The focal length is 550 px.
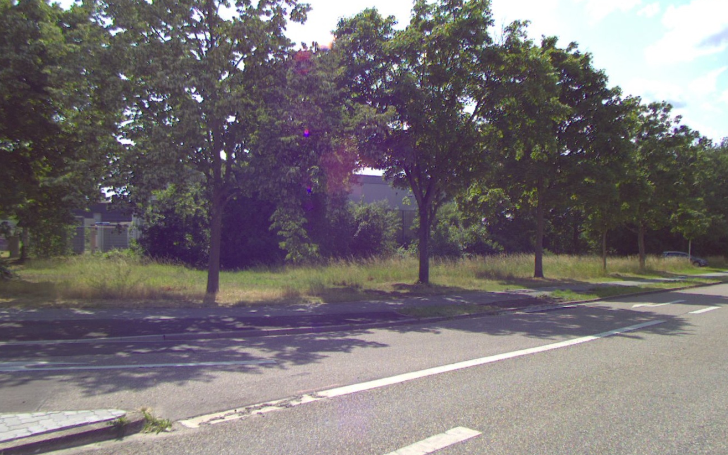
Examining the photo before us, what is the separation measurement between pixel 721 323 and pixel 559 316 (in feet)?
11.4

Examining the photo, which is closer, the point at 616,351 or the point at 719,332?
the point at 616,351

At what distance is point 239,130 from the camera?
57.1 ft

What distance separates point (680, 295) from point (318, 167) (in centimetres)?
1610

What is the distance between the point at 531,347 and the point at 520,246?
41989 mm

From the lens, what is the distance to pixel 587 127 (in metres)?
28.6

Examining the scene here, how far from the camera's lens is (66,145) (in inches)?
683

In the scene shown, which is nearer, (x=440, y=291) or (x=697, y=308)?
(x=697, y=308)

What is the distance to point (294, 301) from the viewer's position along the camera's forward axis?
50.8 ft

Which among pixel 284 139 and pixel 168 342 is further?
pixel 284 139

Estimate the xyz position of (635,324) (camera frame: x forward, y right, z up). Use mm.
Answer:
(13395, 6242, -2165)

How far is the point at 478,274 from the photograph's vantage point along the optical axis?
2883cm

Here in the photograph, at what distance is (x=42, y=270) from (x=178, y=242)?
39.8 ft

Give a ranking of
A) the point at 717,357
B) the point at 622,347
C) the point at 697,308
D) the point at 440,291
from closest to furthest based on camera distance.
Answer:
the point at 717,357, the point at 622,347, the point at 697,308, the point at 440,291

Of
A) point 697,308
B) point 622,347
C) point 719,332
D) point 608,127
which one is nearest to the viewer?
point 622,347

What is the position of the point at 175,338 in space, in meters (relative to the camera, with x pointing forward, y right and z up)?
(9.80, -3.48, -1.97)

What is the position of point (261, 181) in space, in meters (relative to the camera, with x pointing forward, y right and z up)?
(14.78, -2.81, 1.21)

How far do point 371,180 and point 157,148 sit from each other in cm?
4644

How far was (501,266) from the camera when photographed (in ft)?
112

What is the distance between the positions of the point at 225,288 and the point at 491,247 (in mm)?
33618

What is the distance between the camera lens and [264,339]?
1003cm

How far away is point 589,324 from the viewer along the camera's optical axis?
1334 centimetres

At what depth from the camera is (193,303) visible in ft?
45.5
